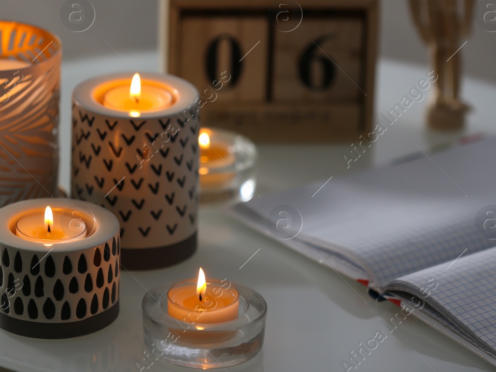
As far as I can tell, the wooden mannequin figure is 98.5 centimeters from the camera.
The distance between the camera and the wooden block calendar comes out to 97.5 centimeters.
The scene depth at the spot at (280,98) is 98.7 centimeters.
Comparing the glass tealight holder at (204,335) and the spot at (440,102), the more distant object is the spot at (440,102).
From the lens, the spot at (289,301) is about 78.4 centimeters away.
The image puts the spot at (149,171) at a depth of 78.2 centimeters.
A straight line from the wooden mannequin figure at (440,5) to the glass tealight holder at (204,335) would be 36.8 centimeters long.
